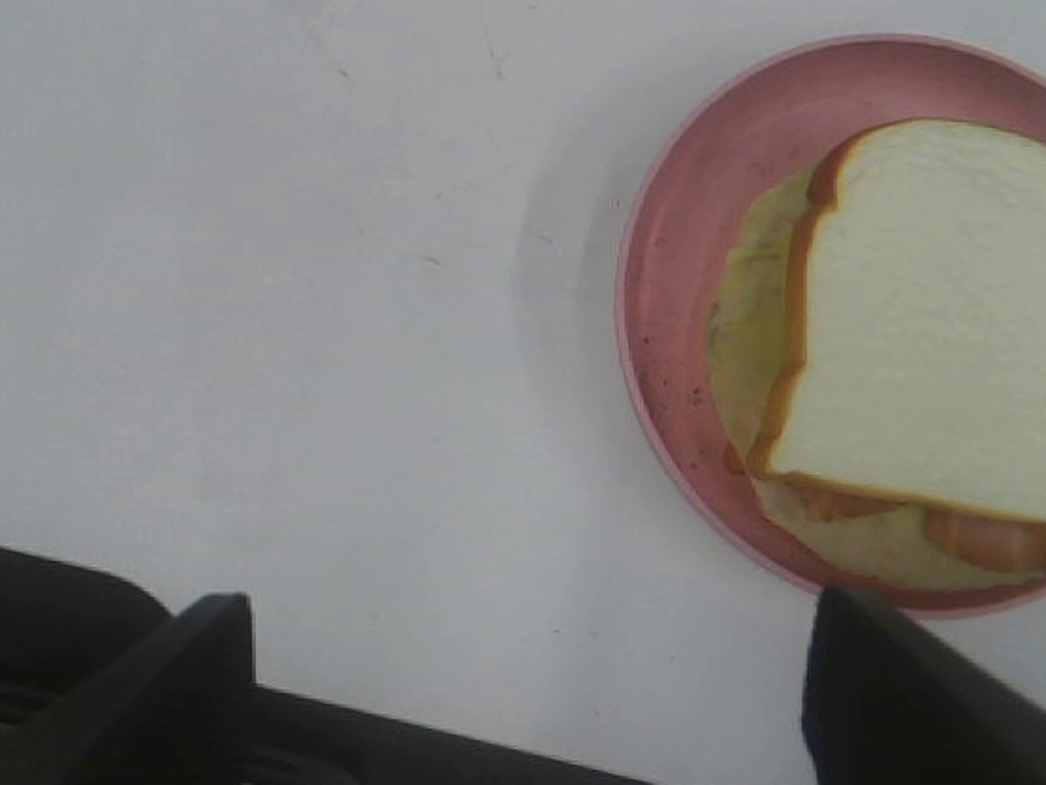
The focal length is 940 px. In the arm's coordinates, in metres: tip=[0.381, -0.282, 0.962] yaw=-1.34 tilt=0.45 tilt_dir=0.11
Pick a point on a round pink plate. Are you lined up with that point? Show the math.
Round pink plate: pixel (781, 113)
Going straight down, the gripper lands at: (480, 552)
Offset right in the picture ≈ 0.113 m
Offset up in the picture ≈ 0.165 m
Picture right, in the arm's axes = (cos(yaw), sin(yaw)) = (cos(-1.34), sin(-1.34)) = (0.229, -0.973)
Picture up, in the arm's axes = (-sin(yaw), cos(yaw)) = (0.973, 0.229)
Move = offset right · picture right + offset up · picture up = 0.113 · (0.229, -0.973) + 0.165 · (0.973, 0.229) = (0.186, -0.072) m
New position = tip + move = (0.381, -0.282) + (0.186, -0.072) = (0.567, -0.354) m
Distance to move = √(0.186² + (-0.072)²) = 0.199 m
Lined up (within 0.02 m)? 0.199 ≥ 0.02, so no
